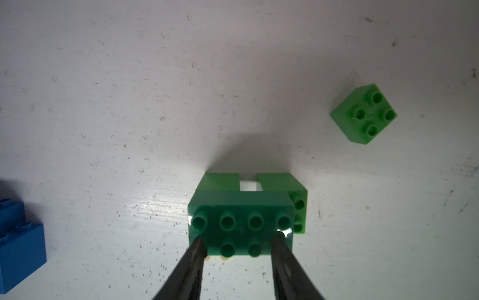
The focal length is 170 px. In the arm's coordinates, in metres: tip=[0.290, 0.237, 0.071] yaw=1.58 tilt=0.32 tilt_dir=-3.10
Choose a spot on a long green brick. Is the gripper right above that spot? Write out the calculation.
Long green brick: pixel (241, 208)
Going straight down, the gripper lands at: (239, 241)
Error right in the picture ≈ 0.001 m
Error up in the picture ≈ 0.019 m
Picture right, in the arm's axes = (cos(yaw), sin(yaw)) = (cos(1.58), sin(1.58)) = (-0.009, 1.000)
Picture up, in the arm's axes = (-sin(yaw), cos(yaw)) = (-1.000, -0.009)
Move = error right · picture right + error up · picture up = 0.001 · (-0.009, 1.000) + 0.019 · (-1.000, -0.009) = (-0.019, 0.001) m
New position = tip + move = (0.290, 0.237) + (-0.019, 0.001) = (0.271, 0.238) m
Distance to move = √((-0.019)² + 0.001²) = 0.019 m
Lined up (within 0.02 m)? 0.019 < 0.02, so yes
